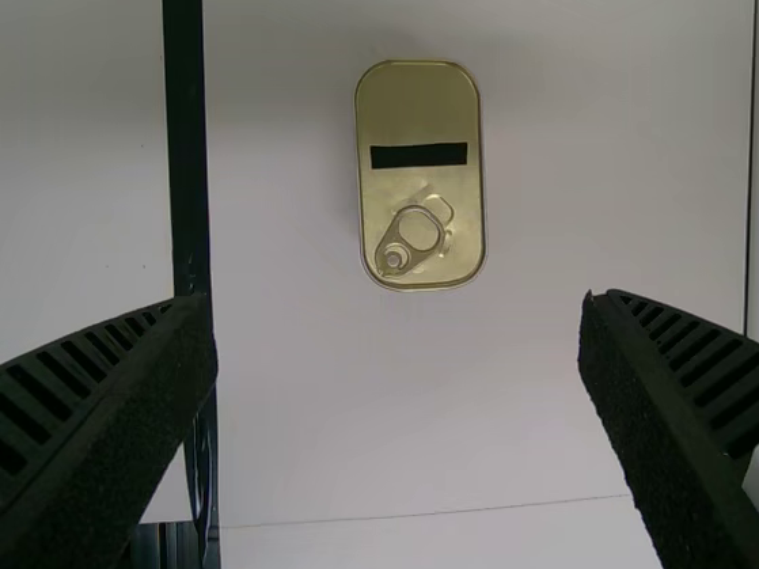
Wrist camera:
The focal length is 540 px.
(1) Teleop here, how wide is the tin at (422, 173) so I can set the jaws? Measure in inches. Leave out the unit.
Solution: 2.2
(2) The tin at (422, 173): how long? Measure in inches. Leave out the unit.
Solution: 4.0
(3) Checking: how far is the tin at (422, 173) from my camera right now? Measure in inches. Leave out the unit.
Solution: 9.3
